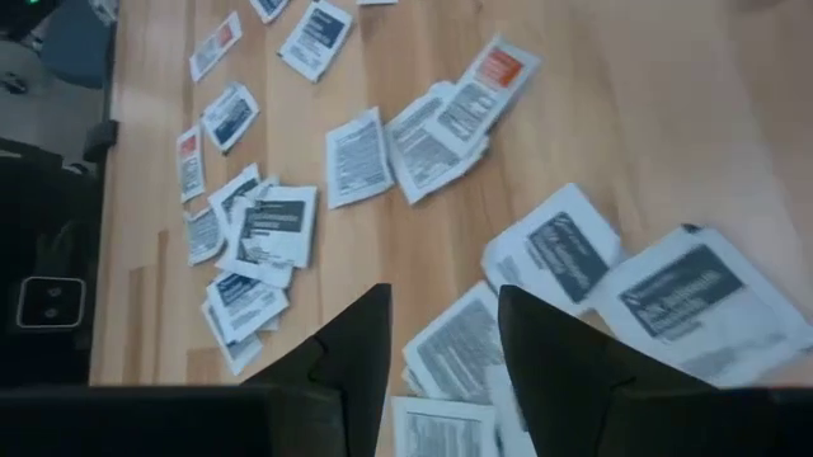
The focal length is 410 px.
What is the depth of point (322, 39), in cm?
28.4
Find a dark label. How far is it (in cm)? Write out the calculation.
Position in the image: (695, 281)
Opposite edges: (637, 319), (724, 265)
Size in the image = √((724 - 637)² + (319 - 265)²) = 102 px
Physical size ≈ 3.6 cm
Depth = focal length · physical size / size in the image = 410 · 3.6 / 102 = 14.5 cm
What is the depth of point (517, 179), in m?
0.198
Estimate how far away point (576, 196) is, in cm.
18.3
